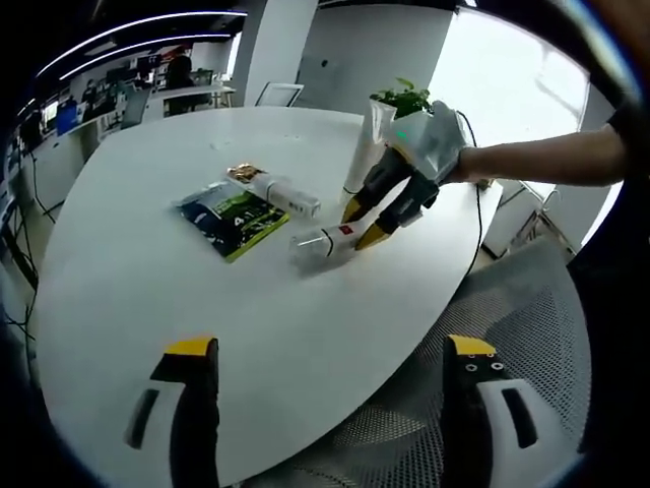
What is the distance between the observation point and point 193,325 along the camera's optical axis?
0.546 feet

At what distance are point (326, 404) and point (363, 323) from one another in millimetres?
96

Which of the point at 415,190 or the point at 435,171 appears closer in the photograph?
the point at 435,171

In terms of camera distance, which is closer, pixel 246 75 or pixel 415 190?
pixel 415 190

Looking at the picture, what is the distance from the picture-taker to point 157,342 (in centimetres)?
14.0

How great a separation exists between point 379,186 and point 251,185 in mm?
226

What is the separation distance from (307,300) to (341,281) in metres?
0.05

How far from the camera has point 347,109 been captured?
2.67 metres

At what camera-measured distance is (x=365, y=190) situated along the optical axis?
10.83 inches

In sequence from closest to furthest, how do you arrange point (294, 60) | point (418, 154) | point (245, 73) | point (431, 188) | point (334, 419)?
point (334, 419), point (418, 154), point (431, 188), point (245, 73), point (294, 60)

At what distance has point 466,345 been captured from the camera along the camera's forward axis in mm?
80

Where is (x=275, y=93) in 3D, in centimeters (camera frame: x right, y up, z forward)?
(-32.7, 91.2, 104.4)

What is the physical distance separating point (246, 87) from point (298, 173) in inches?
103.75

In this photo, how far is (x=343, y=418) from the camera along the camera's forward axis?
0.14 meters

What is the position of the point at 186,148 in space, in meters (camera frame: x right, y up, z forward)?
(-0.372, 0.245, 0.427)

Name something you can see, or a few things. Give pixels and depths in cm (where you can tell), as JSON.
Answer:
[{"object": "table", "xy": [152, 285], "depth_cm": 17.8}, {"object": "grey mesh chair", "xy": [498, 295]}, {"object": "bottle", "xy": [324, 243], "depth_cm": 25.3}, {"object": "white wrap", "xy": [391, 112], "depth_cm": 27.4}]

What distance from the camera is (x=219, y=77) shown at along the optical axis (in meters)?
3.36

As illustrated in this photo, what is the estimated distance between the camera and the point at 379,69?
208.3 centimetres
